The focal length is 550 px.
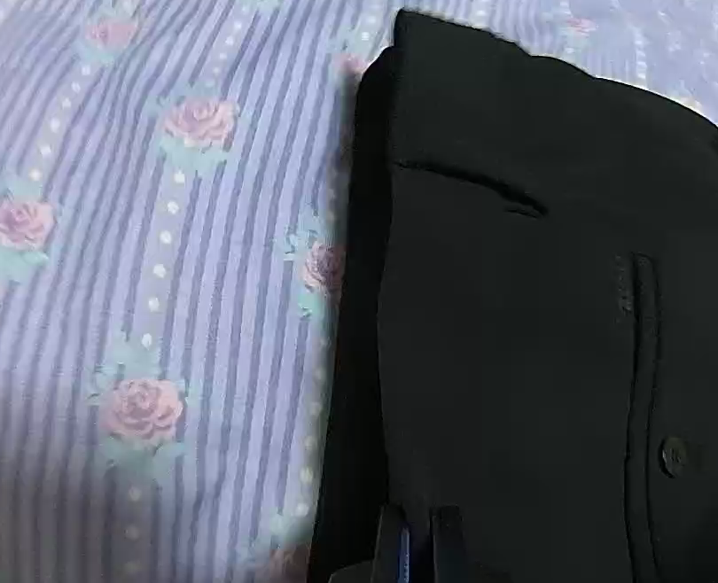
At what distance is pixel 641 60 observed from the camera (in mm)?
272

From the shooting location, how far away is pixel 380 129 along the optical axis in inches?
6.44

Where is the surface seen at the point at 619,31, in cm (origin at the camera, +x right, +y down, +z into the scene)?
(14.8, -16.4, 27.6)

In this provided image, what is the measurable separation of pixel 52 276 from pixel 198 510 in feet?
0.240

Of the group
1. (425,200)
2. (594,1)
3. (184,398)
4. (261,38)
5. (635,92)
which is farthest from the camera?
(594,1)

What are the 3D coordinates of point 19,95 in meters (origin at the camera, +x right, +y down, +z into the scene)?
(-0.111, -0.069, 0.145)

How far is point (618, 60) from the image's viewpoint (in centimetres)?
25.9

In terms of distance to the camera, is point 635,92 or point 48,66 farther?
point 635,92

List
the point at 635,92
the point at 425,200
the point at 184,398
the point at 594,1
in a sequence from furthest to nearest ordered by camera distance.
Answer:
the point at 594,1 → the point at 635,92 → the point at 425,200 → the point at 184,398

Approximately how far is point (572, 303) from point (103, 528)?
0.491ft

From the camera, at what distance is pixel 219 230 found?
15.0 centimetres

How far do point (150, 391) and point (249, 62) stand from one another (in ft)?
0.371

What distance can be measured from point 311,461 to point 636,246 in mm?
138

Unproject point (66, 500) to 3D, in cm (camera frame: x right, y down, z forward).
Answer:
(-7.4, 4.7, 11.4)

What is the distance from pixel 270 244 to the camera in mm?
153

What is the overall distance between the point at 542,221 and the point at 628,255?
4.0 cm

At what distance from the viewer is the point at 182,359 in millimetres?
136

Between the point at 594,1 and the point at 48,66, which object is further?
the point at 594,1

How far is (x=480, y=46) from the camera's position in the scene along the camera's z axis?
18.0 centimetres

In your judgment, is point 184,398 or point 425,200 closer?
point 184,398

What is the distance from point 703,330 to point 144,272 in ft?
0.651

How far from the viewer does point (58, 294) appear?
0.427 ft

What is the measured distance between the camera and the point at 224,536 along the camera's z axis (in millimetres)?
124
